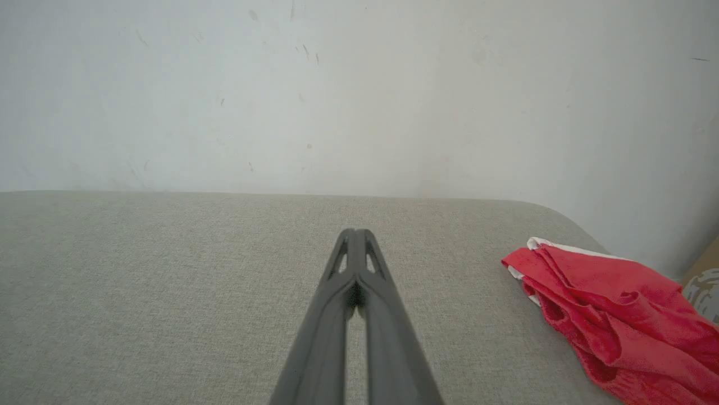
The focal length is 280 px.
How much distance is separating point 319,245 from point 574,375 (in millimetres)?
251

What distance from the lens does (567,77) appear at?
1.528 ft

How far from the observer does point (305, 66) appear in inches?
18.74

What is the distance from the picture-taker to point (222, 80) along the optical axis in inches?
19.36

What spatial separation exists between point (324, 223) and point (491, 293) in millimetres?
207

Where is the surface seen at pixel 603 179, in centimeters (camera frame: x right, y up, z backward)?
(51.0, 4.3, -55.7)

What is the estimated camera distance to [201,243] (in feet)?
1.043

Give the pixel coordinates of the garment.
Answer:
[611,315]

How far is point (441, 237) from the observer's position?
13.53 inches

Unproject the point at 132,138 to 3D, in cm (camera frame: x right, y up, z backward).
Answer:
(-45.7, 12.5, -55.2)

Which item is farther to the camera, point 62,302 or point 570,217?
point 570,217

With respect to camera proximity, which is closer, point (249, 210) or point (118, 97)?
point (249, 210)

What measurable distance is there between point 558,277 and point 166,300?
0.356 metres

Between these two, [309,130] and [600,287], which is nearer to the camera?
[600,287]

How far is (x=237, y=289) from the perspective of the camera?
0.260 metres

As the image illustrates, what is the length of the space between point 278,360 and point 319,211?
21.5 centimetres

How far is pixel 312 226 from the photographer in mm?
356

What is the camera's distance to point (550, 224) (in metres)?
0.389
